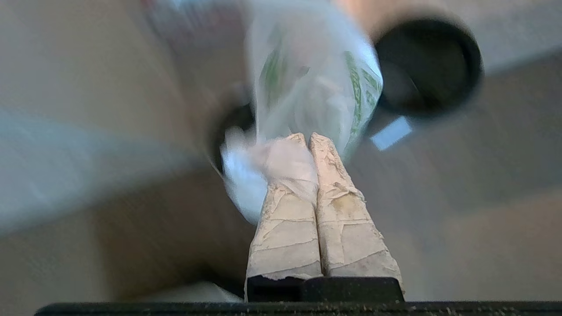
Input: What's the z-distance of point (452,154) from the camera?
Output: It's roughly 31.4 inches from the lens.
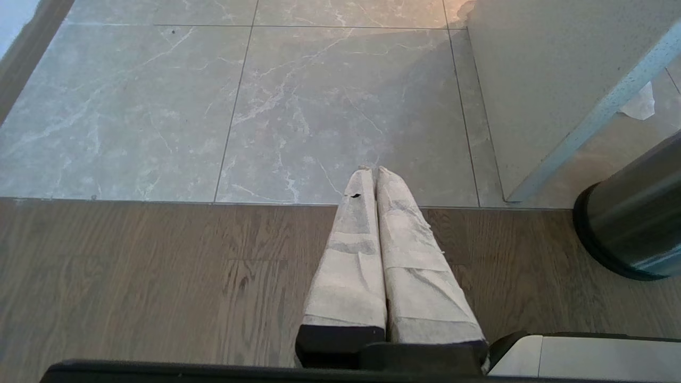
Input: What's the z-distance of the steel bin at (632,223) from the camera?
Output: It's roughly 25.5 inches from the lens.
